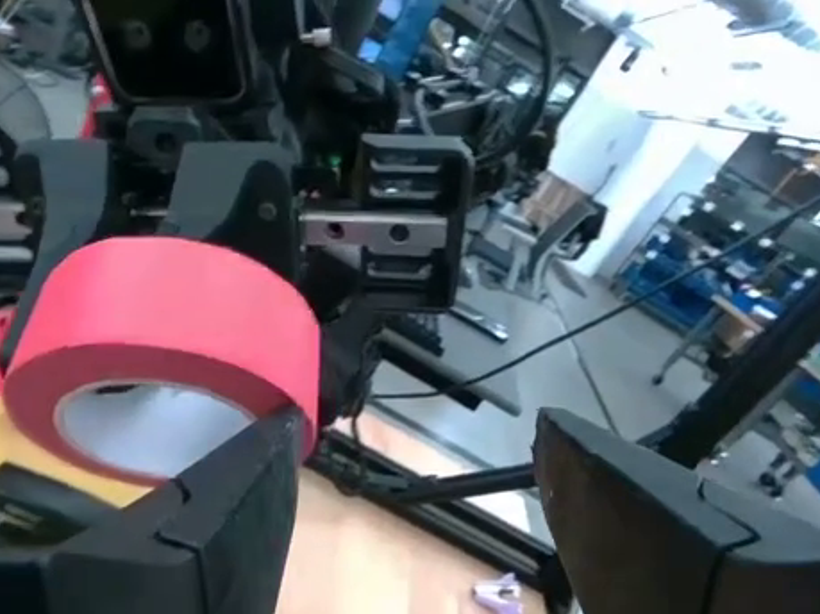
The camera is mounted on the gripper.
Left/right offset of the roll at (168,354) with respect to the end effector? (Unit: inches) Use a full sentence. In the left-right direction, the roll at (168,354) is displaced from the claw by 1.7 in left.
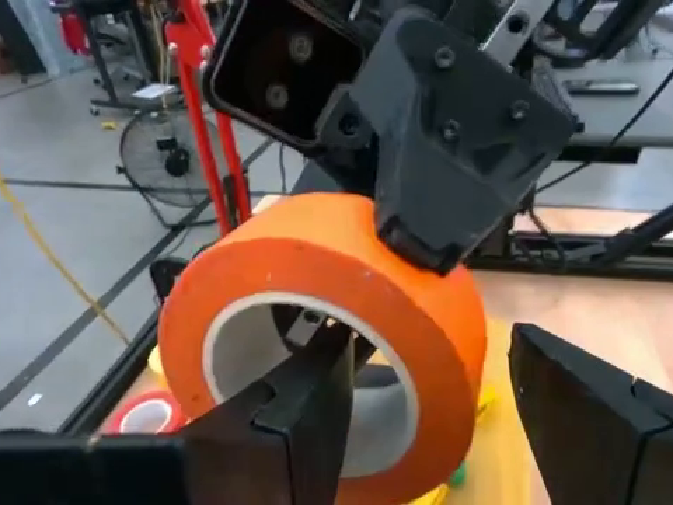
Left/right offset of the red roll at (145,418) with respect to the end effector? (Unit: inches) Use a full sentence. In the left-right direction, the red roll at (145,418) is displaced from the claw by 8.9 in left.
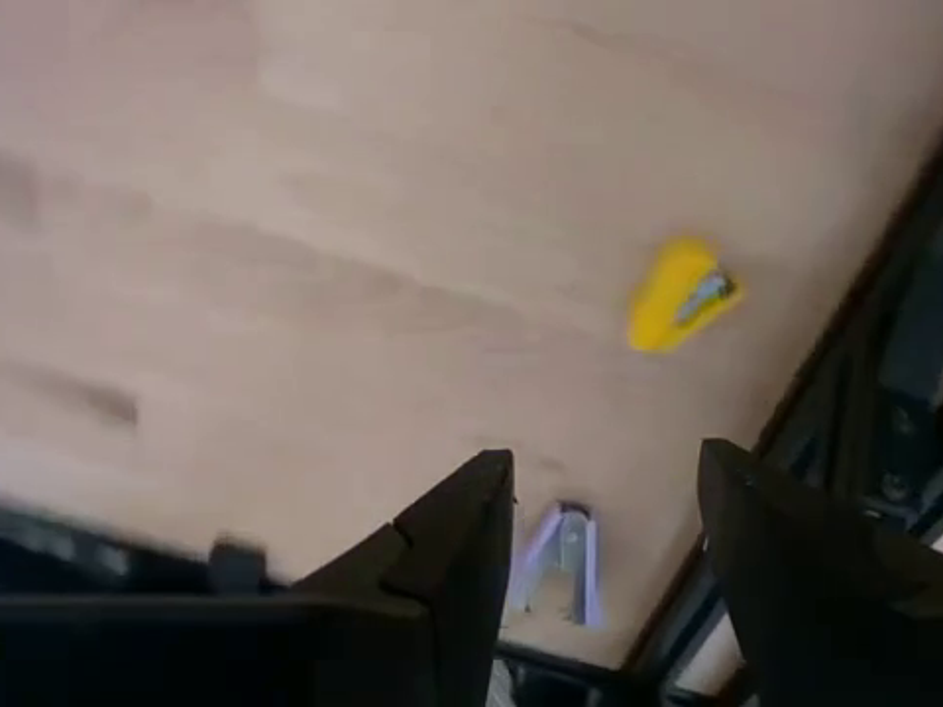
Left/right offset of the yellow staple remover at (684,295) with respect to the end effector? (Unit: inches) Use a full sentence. In the left-right direction, the yellow staple remover at (684,295) is displaced from the claw by 1.4 in right.
